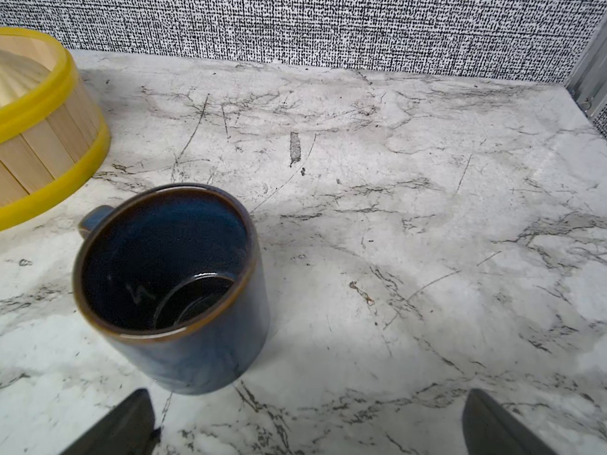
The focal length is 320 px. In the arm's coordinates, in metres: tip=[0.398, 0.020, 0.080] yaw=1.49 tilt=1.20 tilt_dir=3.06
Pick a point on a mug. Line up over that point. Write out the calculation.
Mug: at (168, 289)
Going straight down, the gripper lands at: (302, 451)
Offset right in the image ≈ -0.069 m
Offset up in the image ≈ 0.061 m
Image right, in the arm's axes = (cos(yaw), sin(yaw)) = (cos(1.49), sin(1.49)) = (0.081, 0.997)
Image up, in the arm's axes = (-sin(yaw), cos(yaw)) = (-0.997, 0.081)
Move = offset right × image right + offset up × image up = -0.069 × (0.081, 0.997) + 0.061 × (-0.997, 0.081) = (-0.066, -0.064) m
Goal = tip + move = (0.398, 0.020) + (-0.066, -0.064) = (0.332, -0.044) m
Length of the move = √((-0.066)² + (-0.064)²) = 0.092 m
Lined up before moving (within 0.02 m)? 0.092 ≥ 0.02, so no
